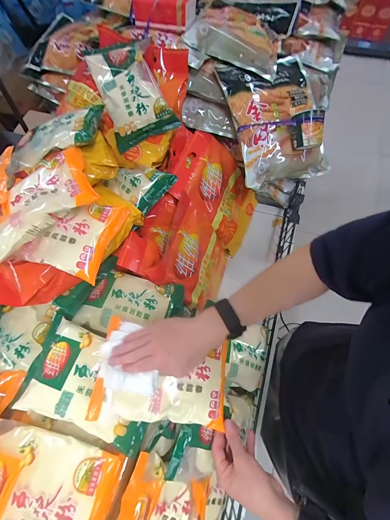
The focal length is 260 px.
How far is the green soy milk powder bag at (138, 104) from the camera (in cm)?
59.8
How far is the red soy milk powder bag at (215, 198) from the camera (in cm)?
77.0
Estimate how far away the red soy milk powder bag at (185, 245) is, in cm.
68.9
